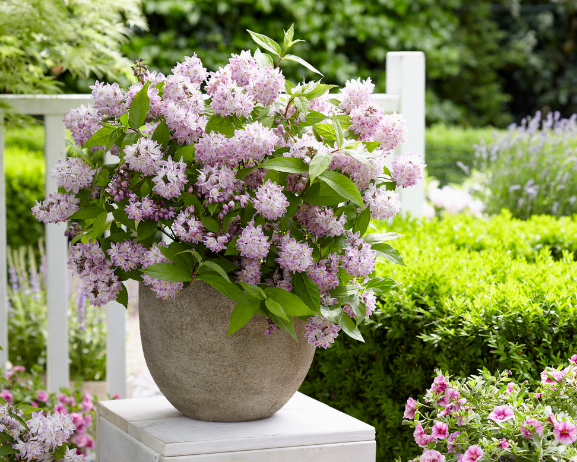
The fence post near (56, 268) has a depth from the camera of two hundred eighty centimetres.
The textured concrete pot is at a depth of one hundred eighty centimetres.
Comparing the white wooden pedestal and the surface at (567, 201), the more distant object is the surface at (567, 201).
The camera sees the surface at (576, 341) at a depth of two hundred five centimetres.
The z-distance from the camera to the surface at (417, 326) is two hundred seventeen centimetres.
